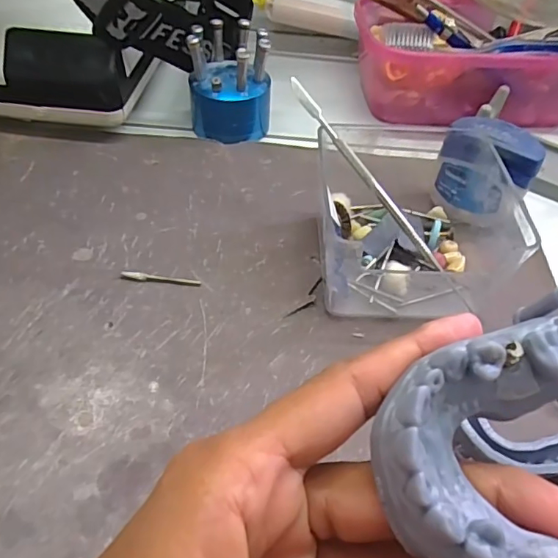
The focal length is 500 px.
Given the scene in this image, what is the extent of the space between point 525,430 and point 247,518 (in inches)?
6.72

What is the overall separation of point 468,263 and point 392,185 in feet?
0.293

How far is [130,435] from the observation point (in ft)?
0.715

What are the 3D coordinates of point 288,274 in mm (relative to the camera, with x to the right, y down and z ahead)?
(5, -3, 284)

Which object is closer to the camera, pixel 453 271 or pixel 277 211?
pixel 453 271

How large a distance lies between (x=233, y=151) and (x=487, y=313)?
0.659ft

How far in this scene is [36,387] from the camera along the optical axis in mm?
230

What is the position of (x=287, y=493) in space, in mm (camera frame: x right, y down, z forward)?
(2, 53, 124)

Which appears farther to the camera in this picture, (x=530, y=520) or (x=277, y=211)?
(x=277, y=211)

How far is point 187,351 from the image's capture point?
0.247 meters

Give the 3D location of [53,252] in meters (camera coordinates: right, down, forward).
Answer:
(-0.128, -0.015, 0.286)

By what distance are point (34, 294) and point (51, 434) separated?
0.083 metres

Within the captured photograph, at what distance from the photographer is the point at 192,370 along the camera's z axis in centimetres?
24.0

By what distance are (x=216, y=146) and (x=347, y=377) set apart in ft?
0.875

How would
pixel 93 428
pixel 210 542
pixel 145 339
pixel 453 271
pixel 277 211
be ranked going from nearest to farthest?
pixel 210 542, pixel 93 428, pixel 145 339, pixel 453 271, pixel 277 211

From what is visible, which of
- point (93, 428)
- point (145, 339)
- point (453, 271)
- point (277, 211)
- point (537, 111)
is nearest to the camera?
point (93, 428)

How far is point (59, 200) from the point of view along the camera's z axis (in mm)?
317

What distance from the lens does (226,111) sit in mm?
353

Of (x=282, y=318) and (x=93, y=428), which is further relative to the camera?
(x=282, y=318)

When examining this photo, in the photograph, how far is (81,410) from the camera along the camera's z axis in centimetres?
22.4

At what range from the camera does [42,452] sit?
210mm

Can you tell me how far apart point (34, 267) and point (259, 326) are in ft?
0.428

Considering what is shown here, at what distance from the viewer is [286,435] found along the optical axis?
4.85 inches
